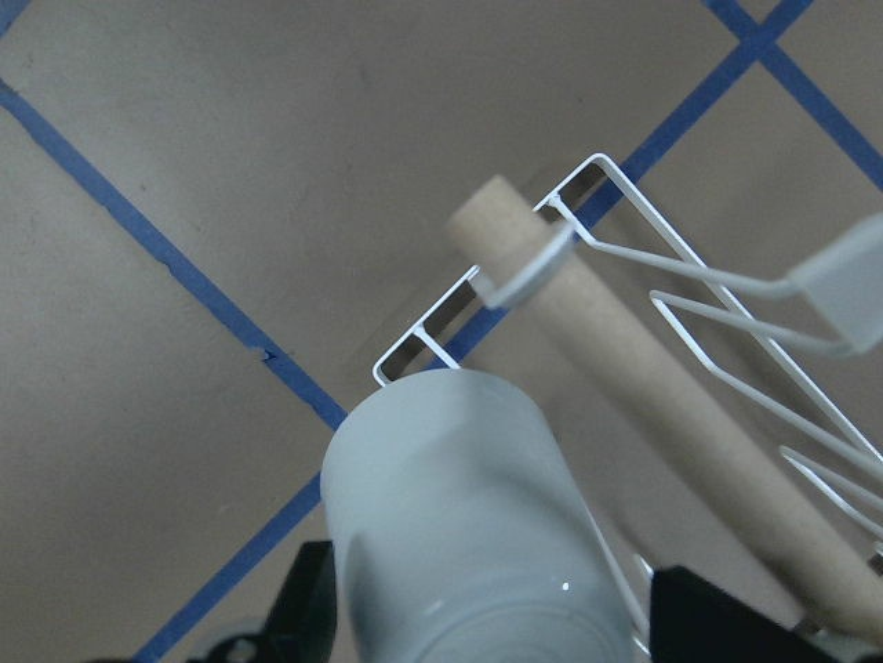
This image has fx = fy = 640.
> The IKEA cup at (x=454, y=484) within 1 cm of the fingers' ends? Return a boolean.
false
